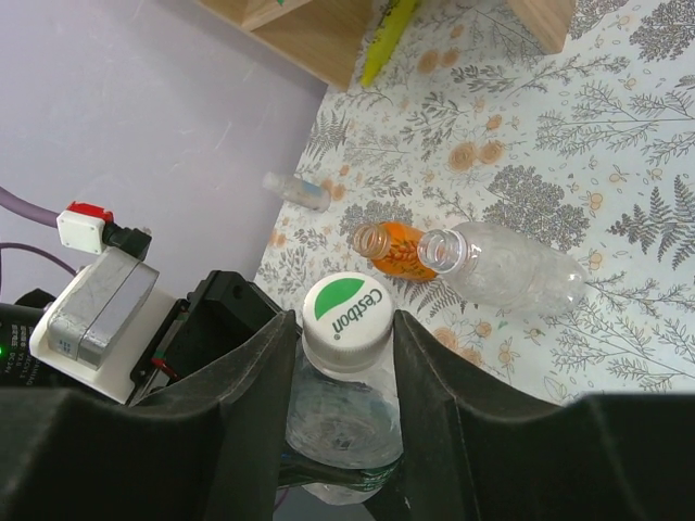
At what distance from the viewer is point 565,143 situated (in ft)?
1.470

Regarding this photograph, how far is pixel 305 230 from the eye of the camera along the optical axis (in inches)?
30.39

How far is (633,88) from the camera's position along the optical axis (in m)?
0.408

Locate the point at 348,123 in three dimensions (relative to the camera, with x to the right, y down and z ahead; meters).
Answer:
(0.000, -0.247, 0.741)

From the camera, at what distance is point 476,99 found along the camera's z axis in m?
0.547

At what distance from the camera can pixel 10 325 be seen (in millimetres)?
212

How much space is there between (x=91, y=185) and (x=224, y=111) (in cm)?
25.2

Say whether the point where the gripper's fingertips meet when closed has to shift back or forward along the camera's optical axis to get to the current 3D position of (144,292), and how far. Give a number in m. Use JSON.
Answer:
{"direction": "forward", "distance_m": 0.028}

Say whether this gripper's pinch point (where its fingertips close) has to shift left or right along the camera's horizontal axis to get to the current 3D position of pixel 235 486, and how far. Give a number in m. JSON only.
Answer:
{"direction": "left", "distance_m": 0.017}

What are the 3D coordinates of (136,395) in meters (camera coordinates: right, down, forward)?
(-0.103, 0.063, 0.205)

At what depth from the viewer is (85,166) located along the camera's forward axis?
0.663m

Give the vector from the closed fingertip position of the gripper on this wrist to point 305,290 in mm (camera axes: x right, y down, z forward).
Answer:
(-71, 24, 587)

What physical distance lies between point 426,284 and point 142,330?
392mm

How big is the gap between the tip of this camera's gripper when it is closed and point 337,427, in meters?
0.084

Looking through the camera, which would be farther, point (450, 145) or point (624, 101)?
point (450, 145)

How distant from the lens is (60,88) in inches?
24.14

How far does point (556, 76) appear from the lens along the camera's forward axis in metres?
0.471

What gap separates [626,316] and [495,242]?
17.1 cm

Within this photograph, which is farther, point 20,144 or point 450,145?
point 20,144

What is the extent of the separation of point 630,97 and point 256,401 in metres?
0.476

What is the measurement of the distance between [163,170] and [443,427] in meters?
0.767

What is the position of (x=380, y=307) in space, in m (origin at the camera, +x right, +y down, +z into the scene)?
(0.011, 0.015, 0.150)

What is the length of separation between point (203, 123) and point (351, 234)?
0.333m

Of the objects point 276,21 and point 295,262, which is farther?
point 295,262

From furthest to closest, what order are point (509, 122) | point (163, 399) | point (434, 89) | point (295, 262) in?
1. point (295, 262)
2. point (434, 89)
3. point (509, 122)
4. point (163, 399)

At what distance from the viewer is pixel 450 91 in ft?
1.910

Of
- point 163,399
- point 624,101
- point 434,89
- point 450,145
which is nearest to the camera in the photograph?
point 163,399
